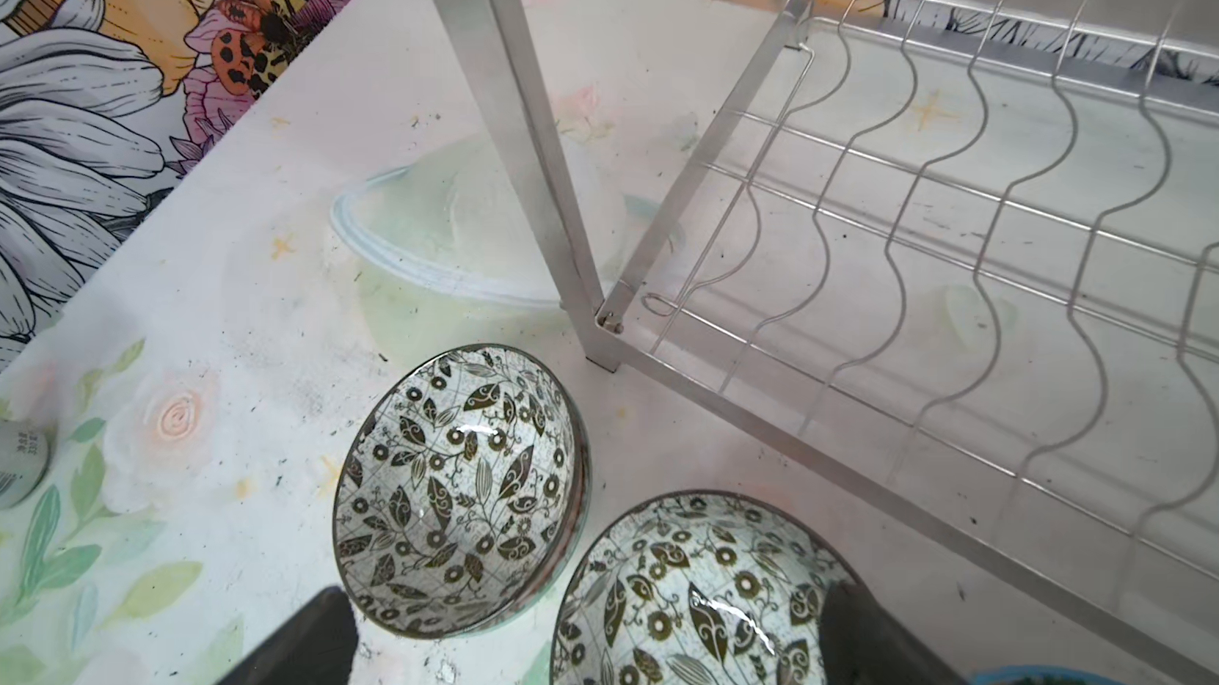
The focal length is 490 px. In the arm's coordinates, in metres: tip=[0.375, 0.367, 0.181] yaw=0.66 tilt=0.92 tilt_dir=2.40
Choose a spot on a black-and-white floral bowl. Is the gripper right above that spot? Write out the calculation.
Black-and-white floral bowl: at (466, 475)
Where the gripper would land: (649, 593)
Error right in the picture ≈ -0.097 m
Error up in the picture ≈ 0.054 m
Picture right, in the arm's axes = (cos(yaw), sin(yaw)) = (cos(0.66), sin(0.66)) = (0.790, 0.613)
Picture up, in the arm's axes = (-sin(yaw), cos(yaw)) = (-0.613, 0.790)
Move = error right × picture right + error up × picture up = -0.097 × (0.790, 0.613) + 0.054 × (-0.613, 0.790) = (-0.110, -0.017) m
Target = tip + move = (0.375, 0.367) + (-0.110, -0.017) = (0.265, 0.350) m
Distance to move = √((-0.110)² + (-0.017)²) = 0.111 m
Lined up (within 0.02 m)? 0.111 ≥ 0.02, so no
